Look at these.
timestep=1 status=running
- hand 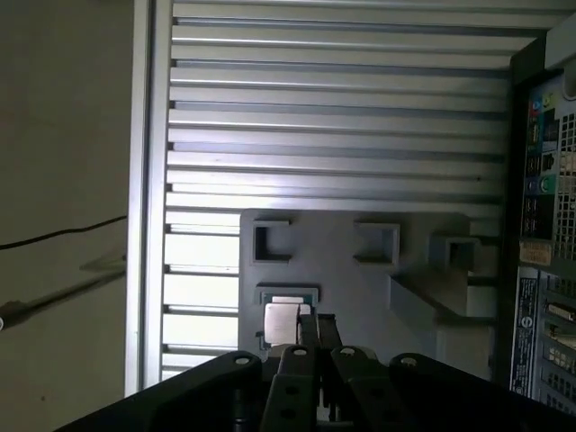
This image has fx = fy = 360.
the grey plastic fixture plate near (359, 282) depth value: 338 mm.
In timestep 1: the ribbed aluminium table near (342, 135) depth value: 340 mm.
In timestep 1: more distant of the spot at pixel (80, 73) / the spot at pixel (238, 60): The spot at pixel (80, 73).
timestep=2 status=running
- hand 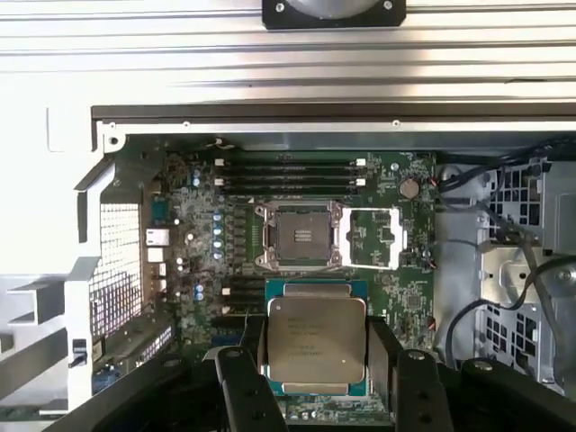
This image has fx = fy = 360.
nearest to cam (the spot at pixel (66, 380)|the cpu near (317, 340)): The cpu near (317, 340).
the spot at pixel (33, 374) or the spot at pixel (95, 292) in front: The spot at pixel (95, 292).
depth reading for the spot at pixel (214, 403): 105 mm.
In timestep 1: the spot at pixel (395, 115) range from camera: 338 mm.
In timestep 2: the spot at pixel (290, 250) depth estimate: 387 mm.
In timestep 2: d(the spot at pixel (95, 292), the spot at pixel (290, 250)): 192 mm.
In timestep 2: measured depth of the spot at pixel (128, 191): 318 mm.
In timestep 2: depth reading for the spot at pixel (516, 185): 346 mm.
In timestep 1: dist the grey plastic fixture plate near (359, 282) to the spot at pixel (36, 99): 1298 mm.
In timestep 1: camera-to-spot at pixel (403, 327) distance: 339 mm.
